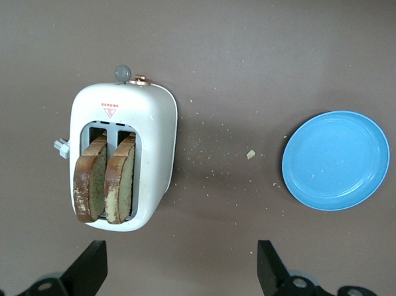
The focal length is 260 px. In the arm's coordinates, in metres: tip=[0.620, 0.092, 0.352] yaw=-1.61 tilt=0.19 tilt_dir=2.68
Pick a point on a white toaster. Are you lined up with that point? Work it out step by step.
White toaster: pixel (154, 139)
Spot straight below the gripper: (208, 133)
Error right in the picture ~ -0.068 m
Error up in the picture ~ 0.023 m (measured parallel to the ground, though from here the point appears below the landing spot)
Picture right, in the arm's axes = (cos(yaw), sin(yaw)) = (cos(-1.61), sin(-1.61)) = (-0.039, -0.999)
Picture up, in the arm's axes = (-sin(yaw), cos(yaw)) = (0.999, -0.039)
Move = error right * picture right + error up * picture up = -0.068 * (-0.039, -0.999) + 0.023 * (0.999, -0.039) = (0.026, 0.067) m
Goal = tip + move = (0.620, 0.092) + (0.026, 0.067) = (0.646, 0.159) m
Length of the move = sqrt(0.026**2 + 0.067**2) = 0.072 m
Lined up (within 0.02 m)? 0.072 >= 0.02, so no
